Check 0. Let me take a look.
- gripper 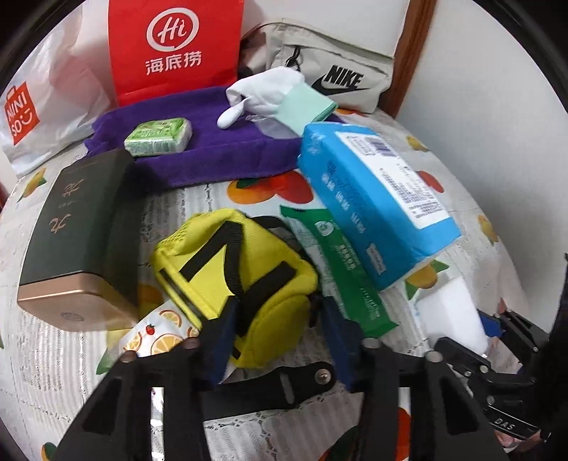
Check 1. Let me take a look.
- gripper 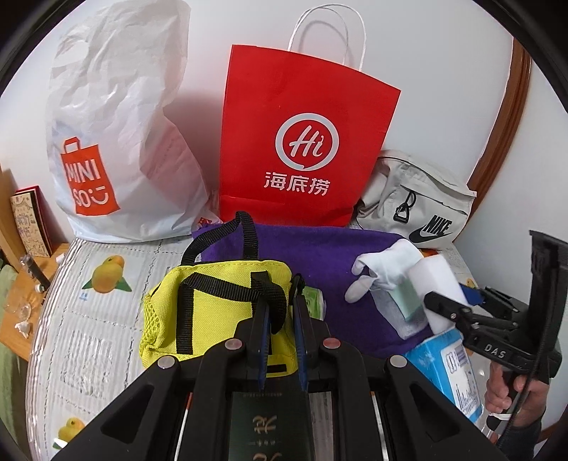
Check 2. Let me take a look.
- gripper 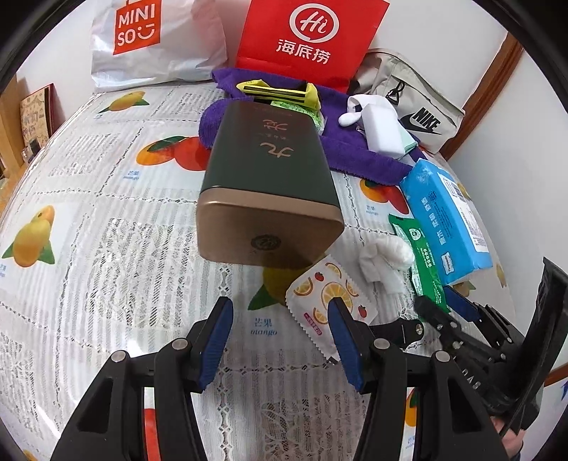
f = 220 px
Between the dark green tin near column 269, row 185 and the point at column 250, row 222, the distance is 22 mm.
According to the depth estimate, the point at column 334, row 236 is 125 mm from the camera.
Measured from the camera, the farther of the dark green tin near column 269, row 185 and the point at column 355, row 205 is the point at column 355, row 205.
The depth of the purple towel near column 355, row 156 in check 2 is 216 mm.
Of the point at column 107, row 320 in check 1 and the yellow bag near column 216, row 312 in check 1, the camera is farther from the point at column 107, row 320 in check 1.
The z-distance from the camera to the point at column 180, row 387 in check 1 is 57 mm.
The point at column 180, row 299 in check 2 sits 125 mm from the camera.
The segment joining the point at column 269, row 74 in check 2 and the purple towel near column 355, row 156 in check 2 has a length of 222 mm.
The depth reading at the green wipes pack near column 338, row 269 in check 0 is 160 mm.
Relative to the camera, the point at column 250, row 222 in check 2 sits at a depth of 110 mm.
